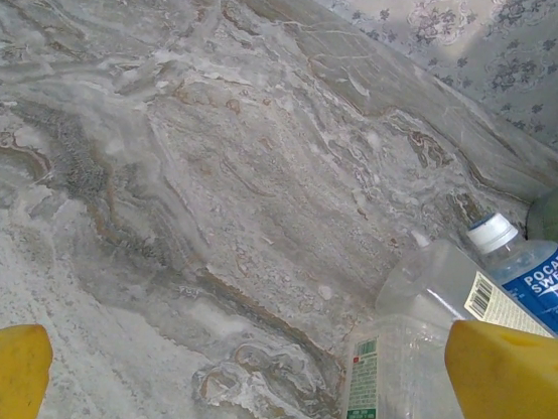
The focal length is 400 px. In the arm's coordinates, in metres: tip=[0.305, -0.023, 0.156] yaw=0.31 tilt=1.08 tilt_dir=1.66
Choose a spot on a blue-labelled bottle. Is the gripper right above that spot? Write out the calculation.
Blue-labelled bottle: at (521, 264)
Going straight down, the gripper lands at: (144, 405)
Error right in the image: about 0.254 m
Error up in the image: about 0.099 m
Image right, in the arm's axes = (cos(yaw), sin(yaw)) = (cos(0.31), sin(0.31)) = (0.952, 0.305)
Image up, in the arm's axes = (-sin(yaw), cos(yaw)) = (-0.305, 0.952)
Move = error right * image right + error up * image up = 0.254 * (0.952, 0.305) + 0.099 * (-0.305, 0.952) = (0.212, 0.172) m
New position = tip + move = (0.305, -0.023) + (0.212, 0.172) = (0.517, 0.149) m
Distance to move = sqrt(0.212^2 + 0.172^2) = 0.273 m
Lined up (within 0.02 m)? 0.273 >= 0.02, so no
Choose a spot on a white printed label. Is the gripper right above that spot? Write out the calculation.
White printed label: at (487, 304)
Going straight down, the gripper lands at: (144, 405)
Error right in the image: about 0.191 m
Error up in the image: about 0.058 m
Image right, in the arm's axes = (cos(yaw), sin(yaw)) = (cos(0.31), sin(0.31)) = (0.952, 0.305)
Image up, in the arm's axes = (-sin(yaw), cos(yaw)) = (-0.305, 0.952)
Move = error right * image right + error up * image up = 0.191 * (0.952, 0.305) + 0.058 * (-0.305, 0.952) = (0.164, 0.113) m
New position = tip + move = (0.305, -0.023) + (0.164, 0.113) = (0.469, 0.090) m
Distance to move = sqrt(0.164^2 + 0.113^2) = 0.199 m
Lined up (within 0.02 m)? 0.199 >= 0.02, so no
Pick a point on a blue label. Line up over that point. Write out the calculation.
Blue label: at (534, 289)
Going straight down, the gripper lands at: (144, 405)
Error right in the image: about 0.258 m
Error up in the image: about 0.080 m
Image right, in the arm's axes = (cos(yaw), sin(yaw)) = (cos(0.31), sin(0.31)) = (0.952, 0.305)
Image up, in the arm's axes = (-sin(yaw), cos(yaw)) = (-0.305, 0.952)
Move = error right * image right + error up * image up = 0.258 * (0.952, 0.305) + 0.080 * (-0.305, 0.952) = (0.221, 0.155) m
New position = tip + move = (0.305, -0.023) + (0.221, 0.155) = (0.526, 0.132) m
Distance to move = sqrt(0.221^2 + 0.155^2) = 0.270 m
Lined up before the move (within 0.02 m)? 0.270 >= 0.02, so no
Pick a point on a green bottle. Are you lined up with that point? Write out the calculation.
Green bottle: at (539, 229)
Going straight down, the gripper lands at: (144, 405)
Error right in the image: about 0.347 m
Error up in the image: about 0.163 m
Image right, in the arm's axes = (cos(yaw), sin(yaw)) = (cos(0.31), sin(0.31)) = (0.952, 0.305)
Image up, in the arm's axes = (-sin(yaw), cos(yaw)) = (-0.305, 0.952)
Move = error right * image right + error up * image up = 0.347 * (0.952, 0.305) + 0.163 * (-0.305, 0.952) = (0.281, 0.261) m
New position = tip + move = (0.305, -0.023) + (0.281, 0.261) = (0.586, 0.238) m
Distance to move = sqrt(0.281^2 + 0.261^2) = 0.384 m
Lined up (within 0.02 m)? 0.384 >= 0.02, so no
